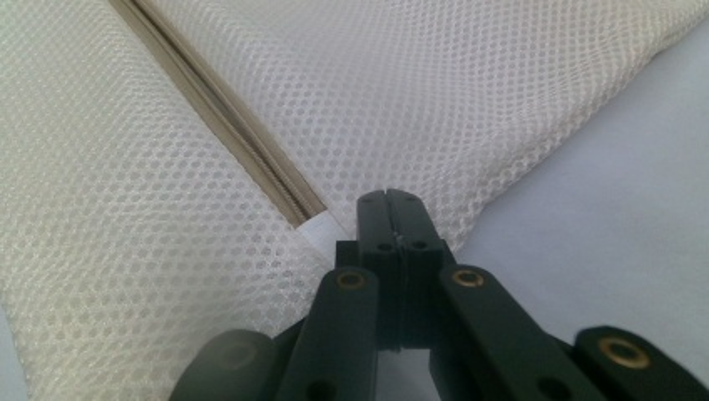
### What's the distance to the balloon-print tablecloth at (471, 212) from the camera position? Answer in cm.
Not in view

### i need the depth for the zipper at (226, 117)
Answer in cm.
12

